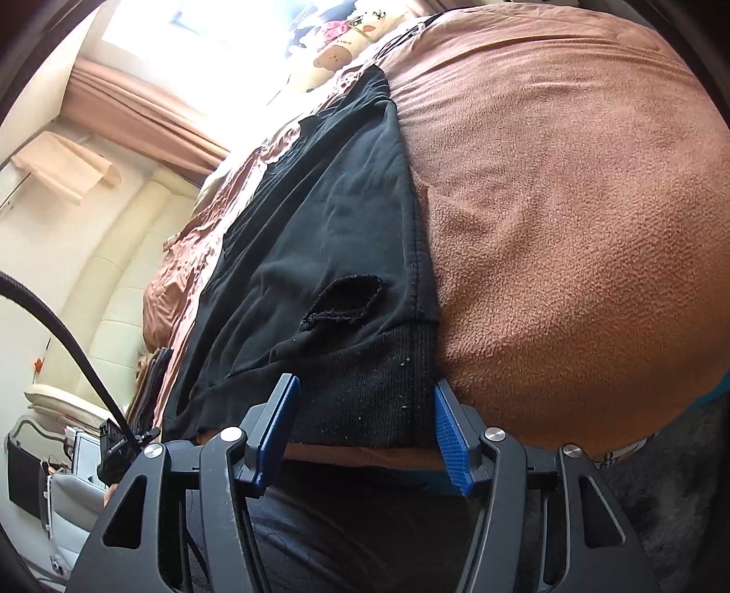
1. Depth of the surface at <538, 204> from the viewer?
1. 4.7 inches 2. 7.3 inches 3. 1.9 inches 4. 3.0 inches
1.
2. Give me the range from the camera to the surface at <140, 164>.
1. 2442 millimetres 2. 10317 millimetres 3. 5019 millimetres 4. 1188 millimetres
4.
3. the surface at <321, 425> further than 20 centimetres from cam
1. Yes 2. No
2.
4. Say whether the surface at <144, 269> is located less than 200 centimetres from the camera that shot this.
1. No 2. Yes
2.
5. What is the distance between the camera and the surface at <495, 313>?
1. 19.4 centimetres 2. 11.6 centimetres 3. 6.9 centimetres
2.
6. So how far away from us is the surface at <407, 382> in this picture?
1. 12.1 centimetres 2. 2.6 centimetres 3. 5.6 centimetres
1.
